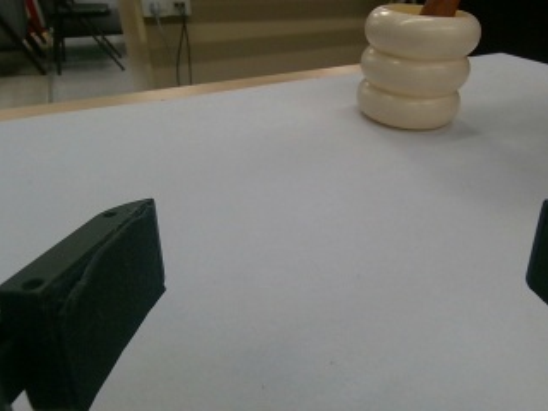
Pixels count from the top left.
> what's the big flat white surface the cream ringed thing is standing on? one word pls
table
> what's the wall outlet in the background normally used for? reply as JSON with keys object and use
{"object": "wall outlet", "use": "supplying electrical power to plugged-in devices"}
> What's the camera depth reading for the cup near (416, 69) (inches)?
12.4 in.
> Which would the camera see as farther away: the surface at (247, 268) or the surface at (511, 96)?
The surface at (511, 96).
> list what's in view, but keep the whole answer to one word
table
